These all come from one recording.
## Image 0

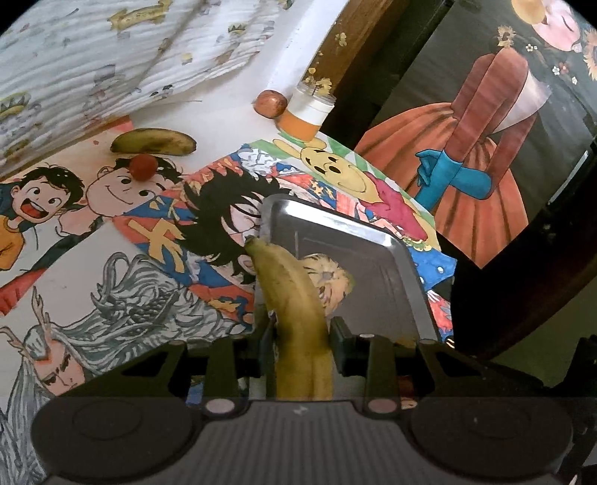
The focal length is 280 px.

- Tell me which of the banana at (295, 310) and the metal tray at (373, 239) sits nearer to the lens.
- the banana
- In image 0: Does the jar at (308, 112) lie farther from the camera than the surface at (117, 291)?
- yes
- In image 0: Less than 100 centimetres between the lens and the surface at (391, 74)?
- yes
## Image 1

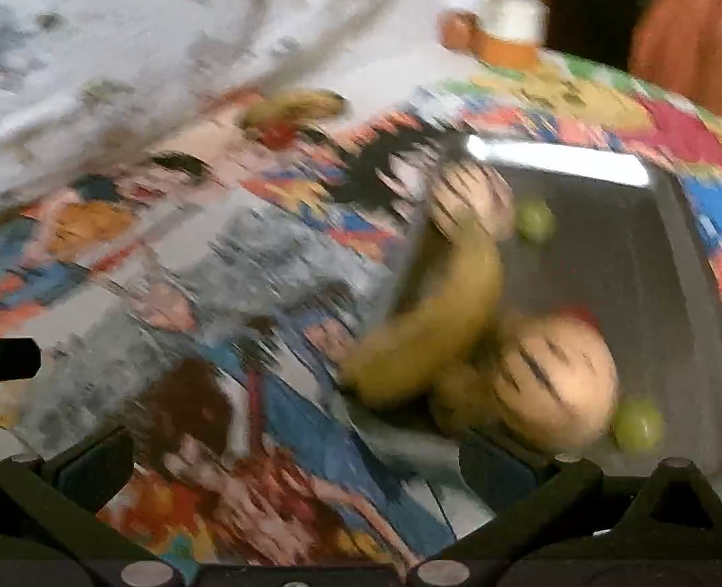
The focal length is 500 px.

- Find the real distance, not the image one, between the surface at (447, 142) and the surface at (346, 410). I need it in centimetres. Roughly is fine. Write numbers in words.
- twenty-seven centimetres
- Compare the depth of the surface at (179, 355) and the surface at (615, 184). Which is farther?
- the surface at (615, 184)
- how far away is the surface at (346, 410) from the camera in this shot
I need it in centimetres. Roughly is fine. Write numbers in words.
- twenty-one centimetres
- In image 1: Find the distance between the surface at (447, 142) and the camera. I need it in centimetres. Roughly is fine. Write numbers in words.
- forty-one centimetres
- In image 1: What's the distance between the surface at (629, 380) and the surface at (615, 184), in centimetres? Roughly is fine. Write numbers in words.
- twenty centimetres
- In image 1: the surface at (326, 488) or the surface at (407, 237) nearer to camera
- the surface at (326, 488)
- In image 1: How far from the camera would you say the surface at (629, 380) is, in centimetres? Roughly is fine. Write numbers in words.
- twenty-three centimetres
